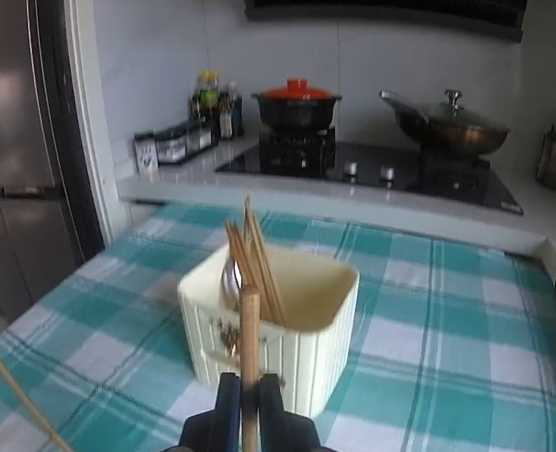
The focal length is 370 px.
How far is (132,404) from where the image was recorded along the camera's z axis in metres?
0.356

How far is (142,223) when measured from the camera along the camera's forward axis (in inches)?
31.46

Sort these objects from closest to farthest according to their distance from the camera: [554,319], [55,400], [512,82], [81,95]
1. [55,400]
2. [554,319]
3. [81,95]
4. [512,82]

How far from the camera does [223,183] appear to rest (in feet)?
2.773

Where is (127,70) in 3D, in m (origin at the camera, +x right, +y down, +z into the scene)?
(-0.393, -0.439, 0.891)

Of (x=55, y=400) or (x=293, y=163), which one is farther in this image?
(x=293, y=163)

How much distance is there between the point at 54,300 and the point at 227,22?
111.8 centimetres

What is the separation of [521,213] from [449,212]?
201mm

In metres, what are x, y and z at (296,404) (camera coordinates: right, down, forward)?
(0.021, 0.173, 0.333)

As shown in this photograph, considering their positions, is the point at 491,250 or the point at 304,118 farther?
the point at 304,118

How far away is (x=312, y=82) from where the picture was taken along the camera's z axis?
1217 millimetres

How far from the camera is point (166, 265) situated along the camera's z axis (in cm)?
63.1

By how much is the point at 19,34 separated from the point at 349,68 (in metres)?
1.018

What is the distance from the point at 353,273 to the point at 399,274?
0.258 m

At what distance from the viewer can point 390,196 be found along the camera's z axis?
2.520ft

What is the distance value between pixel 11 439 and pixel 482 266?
2.555 feet

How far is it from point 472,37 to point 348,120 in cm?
53.7

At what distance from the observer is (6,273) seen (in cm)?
127.1

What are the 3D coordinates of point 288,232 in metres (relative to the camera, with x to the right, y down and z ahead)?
(0.021, 0.013, 0.728)

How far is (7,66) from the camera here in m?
0.800

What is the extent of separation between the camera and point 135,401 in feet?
1.182

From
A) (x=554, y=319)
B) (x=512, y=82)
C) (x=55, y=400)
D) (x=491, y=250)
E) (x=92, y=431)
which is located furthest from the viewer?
(x=512, y=82)
